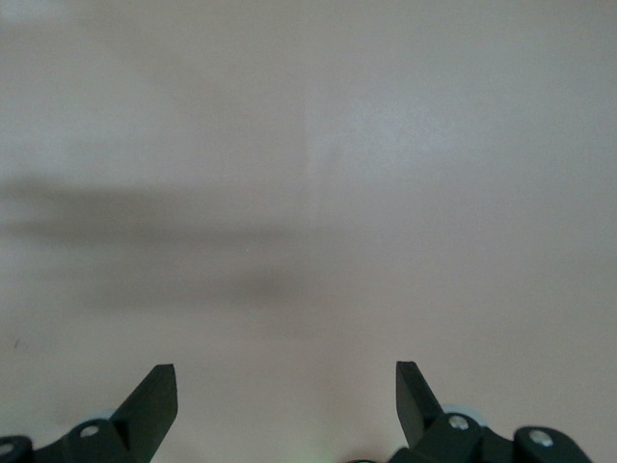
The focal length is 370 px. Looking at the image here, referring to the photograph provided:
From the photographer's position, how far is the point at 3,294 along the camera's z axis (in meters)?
0.72

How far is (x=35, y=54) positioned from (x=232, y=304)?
0.56 meters

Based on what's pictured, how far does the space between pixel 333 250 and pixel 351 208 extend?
81 millimetres

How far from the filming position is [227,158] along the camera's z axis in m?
0.65

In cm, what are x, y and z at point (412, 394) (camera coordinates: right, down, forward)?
(3.4, 5.5, 12.5)

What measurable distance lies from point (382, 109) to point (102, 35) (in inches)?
19.37

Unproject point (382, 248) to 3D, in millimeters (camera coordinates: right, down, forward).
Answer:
(126, 27, 663)

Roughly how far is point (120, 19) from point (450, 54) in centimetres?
55.5

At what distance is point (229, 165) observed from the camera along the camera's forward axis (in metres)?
0.65

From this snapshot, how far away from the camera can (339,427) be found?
2.384 ft

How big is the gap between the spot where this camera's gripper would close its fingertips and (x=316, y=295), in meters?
0.52

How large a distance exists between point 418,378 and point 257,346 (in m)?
0.61

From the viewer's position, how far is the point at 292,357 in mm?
708

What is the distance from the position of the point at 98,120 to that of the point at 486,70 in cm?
66.7

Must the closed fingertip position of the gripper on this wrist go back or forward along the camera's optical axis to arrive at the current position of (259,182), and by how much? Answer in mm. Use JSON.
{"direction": "forward", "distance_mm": 493}

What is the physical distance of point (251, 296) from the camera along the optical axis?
2.271ft

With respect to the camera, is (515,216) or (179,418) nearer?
(515,216)

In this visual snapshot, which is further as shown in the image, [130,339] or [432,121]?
[130,339]

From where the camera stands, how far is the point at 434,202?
0.65m

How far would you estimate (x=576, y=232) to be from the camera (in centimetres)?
63.9

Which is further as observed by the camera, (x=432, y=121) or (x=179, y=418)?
(x=179, y=418)

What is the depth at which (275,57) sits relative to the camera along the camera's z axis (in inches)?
24.41

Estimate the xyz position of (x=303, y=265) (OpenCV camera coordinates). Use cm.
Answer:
(-1.4, 5.9, 67.7)

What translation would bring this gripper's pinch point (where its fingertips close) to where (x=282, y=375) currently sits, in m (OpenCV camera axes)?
(-0.043, 0.214, 0.551)

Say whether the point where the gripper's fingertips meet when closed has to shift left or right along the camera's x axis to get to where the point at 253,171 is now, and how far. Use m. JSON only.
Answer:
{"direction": "left", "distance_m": 0.091}
